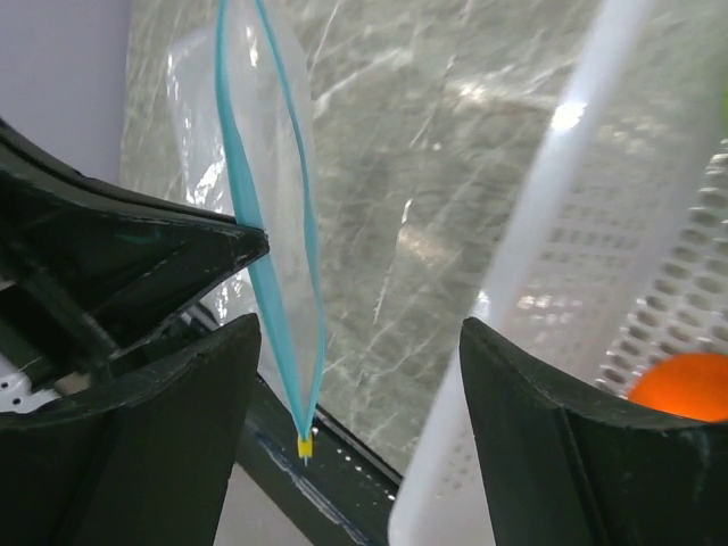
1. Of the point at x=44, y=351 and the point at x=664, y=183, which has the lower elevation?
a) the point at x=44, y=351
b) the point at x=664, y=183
b
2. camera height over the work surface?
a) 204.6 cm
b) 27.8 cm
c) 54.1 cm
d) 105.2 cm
b
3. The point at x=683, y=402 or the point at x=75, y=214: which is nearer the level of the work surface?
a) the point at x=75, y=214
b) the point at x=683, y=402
b
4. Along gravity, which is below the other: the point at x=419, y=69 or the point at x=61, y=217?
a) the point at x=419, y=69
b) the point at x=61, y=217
a
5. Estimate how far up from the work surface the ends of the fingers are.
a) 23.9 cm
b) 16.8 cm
b
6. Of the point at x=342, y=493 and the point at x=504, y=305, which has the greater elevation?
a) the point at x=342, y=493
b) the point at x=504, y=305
b
